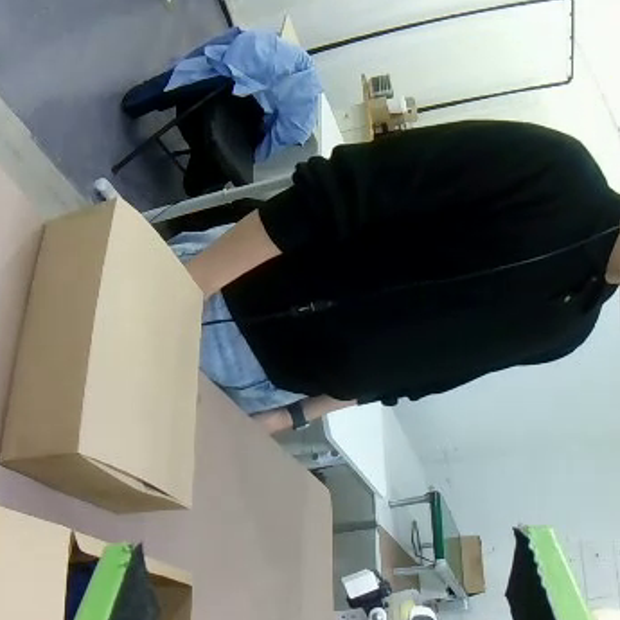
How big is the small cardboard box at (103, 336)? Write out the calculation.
True span ≈ 26.8 cm
Opposite edges: (95, 503), (110, 201)
Span in pixels = √((110 − 95)² + (503 − 201)²) = 302 px
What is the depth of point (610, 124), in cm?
294.8
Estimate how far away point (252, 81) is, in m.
2.032
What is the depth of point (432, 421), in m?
4.038
